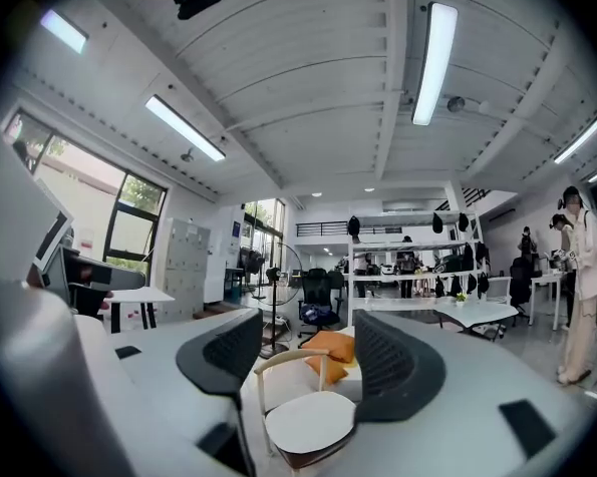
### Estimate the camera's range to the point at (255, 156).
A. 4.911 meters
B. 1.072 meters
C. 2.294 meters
C. 2.294 meters

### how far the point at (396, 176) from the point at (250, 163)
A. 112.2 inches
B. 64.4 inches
A. 112.2 inches

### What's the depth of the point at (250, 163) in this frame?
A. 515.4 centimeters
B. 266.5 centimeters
B. 266.5 centimeters

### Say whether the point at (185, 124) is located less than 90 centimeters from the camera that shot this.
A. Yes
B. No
B. No

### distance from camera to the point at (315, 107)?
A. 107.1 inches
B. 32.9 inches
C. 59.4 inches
C. 59.4 inches

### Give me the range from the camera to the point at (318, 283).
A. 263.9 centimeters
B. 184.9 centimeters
A. 263.9 centimeters

